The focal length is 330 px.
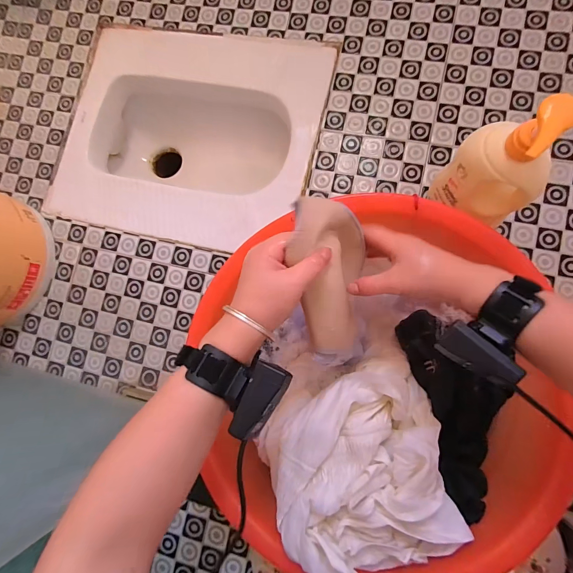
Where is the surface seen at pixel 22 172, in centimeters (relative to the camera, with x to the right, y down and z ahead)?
(-52.6, -22.7, 66.3)

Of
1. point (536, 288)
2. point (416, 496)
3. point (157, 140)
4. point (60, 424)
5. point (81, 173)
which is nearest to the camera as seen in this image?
point (536, 288)

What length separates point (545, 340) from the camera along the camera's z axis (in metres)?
0.264

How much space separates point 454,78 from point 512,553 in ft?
2.212

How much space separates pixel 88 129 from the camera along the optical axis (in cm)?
65.7

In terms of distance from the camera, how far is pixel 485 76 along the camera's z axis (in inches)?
21.42

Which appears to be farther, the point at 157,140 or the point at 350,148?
the point at 157,140

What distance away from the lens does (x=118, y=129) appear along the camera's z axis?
716 millimetres

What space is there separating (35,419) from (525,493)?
2.338ft

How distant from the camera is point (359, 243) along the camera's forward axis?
386 millimetres

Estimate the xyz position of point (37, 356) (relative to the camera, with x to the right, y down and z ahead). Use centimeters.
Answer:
(-46.8, 13.2, 63.2)

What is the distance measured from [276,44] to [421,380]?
63.2 centimetres

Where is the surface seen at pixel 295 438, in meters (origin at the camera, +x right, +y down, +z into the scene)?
(0.012, 0.189, 0.413)

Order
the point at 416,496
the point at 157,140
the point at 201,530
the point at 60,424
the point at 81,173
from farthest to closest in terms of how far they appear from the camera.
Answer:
the point at 157,140 > the point at 81,173 > the point at 60,424 > the point at 201,530 > the point at 416,496

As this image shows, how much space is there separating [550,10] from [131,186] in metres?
0.796

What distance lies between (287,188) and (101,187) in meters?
0.369

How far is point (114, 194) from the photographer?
64.4cm

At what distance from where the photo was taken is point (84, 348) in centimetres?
61.4

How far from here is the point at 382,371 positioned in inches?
16.73

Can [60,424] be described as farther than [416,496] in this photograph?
Yes

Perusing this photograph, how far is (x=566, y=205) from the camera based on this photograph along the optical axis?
51.3 cm

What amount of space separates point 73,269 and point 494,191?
700 mm

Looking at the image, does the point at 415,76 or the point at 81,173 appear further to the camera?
the point at 81,173
